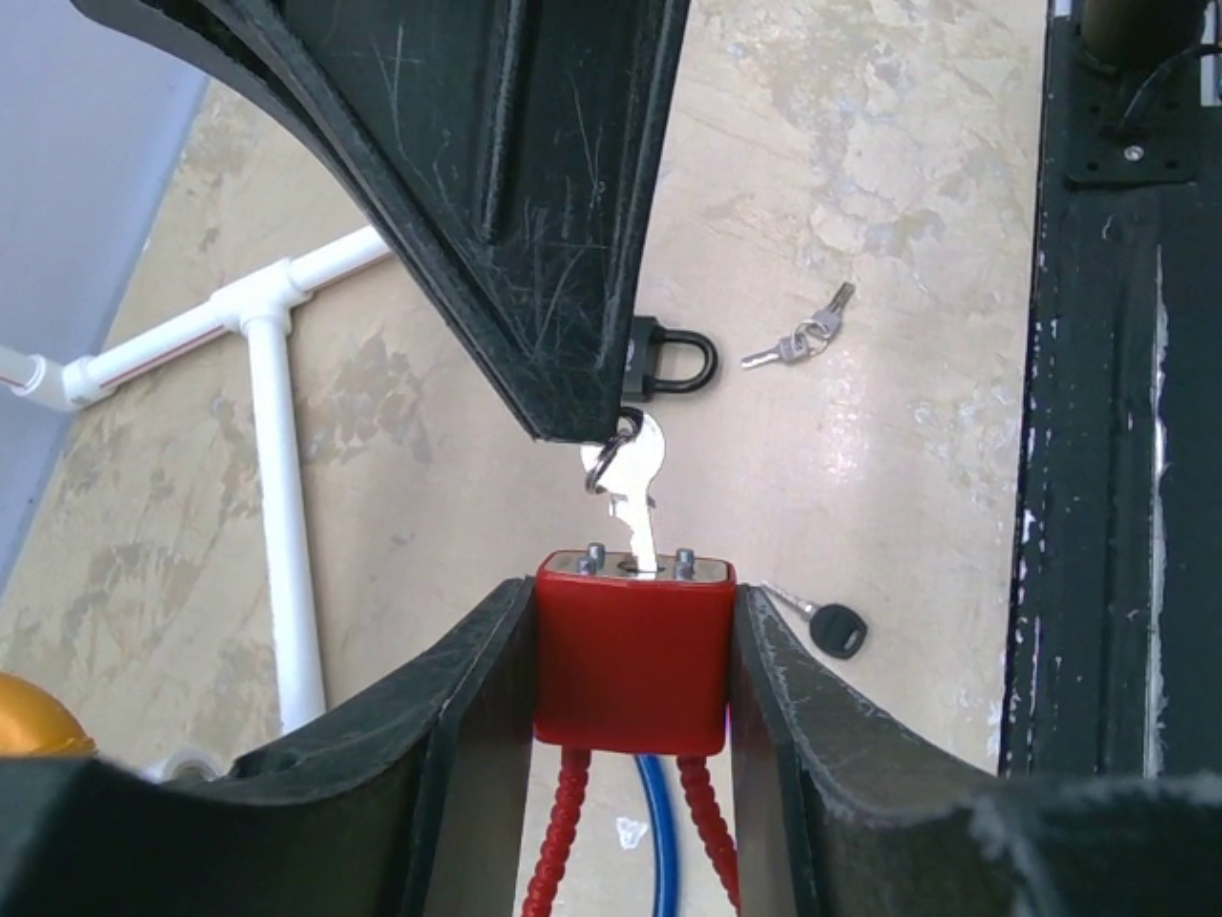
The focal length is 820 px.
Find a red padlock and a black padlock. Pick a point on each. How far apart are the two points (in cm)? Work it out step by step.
Red padlock: pixel (634, 629), depth ~ 13.1 cm
Black padlock: pixel (652, 335), depth ~ 50.3 cm
Gap across the image ~ 10.6 cm
Depth gap = 50.3 - 13.1 = 37.2 cm
Total distance = sqrt(gap across the image**2 + depth gap**2) = sqrt(10.6**2 + 37.2**2) = 38.7 cm
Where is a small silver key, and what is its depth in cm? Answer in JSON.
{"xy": [793, 348], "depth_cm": 49.4}
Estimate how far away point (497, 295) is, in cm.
12.2
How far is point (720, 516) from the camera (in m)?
0.48
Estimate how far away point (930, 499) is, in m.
0.45
